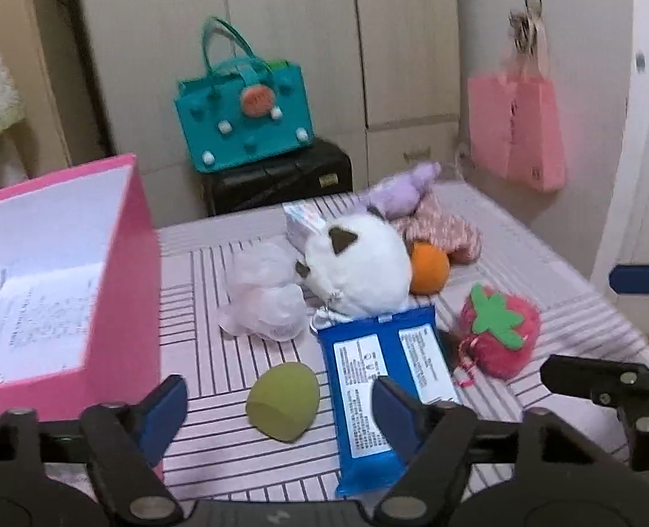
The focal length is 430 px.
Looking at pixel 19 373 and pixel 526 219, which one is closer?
pixel 19 373

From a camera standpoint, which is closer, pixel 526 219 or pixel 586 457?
pixel 586 457

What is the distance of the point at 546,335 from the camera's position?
0.995 ft

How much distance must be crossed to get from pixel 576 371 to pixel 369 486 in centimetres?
11.7

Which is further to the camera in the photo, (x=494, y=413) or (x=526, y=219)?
(x=526, y=219)

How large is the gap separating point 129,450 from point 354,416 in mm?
176

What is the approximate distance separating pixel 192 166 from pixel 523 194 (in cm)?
91.7

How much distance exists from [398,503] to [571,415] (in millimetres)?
243

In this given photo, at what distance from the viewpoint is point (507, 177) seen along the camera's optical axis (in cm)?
105.1

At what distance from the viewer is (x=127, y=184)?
30.6 centimetres

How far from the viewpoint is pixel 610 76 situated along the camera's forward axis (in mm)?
696

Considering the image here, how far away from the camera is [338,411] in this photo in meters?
0.244

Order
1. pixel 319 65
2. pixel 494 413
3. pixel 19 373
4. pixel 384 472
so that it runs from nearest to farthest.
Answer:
1. pixel 384 472
2. pixel 494 413
3. pixel 19 373
4. pixel 319 65

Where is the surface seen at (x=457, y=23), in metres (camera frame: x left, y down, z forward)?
(-0.434, -0.748, 1.151)

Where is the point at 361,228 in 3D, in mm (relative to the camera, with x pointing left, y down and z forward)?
(-26, -25, 303)

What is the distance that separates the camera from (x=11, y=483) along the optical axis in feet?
0.166

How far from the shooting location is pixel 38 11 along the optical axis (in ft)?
2.755

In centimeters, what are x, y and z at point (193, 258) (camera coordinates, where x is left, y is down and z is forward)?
(13.1, -0.6, 41.7)

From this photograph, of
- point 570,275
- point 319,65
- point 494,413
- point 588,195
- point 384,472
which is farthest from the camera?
point 319,65

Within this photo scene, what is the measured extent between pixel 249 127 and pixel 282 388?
81.9 centimetres

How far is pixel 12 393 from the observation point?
134 mm

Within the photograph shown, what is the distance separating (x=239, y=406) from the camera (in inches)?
10.36

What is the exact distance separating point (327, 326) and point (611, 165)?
2.724 ft
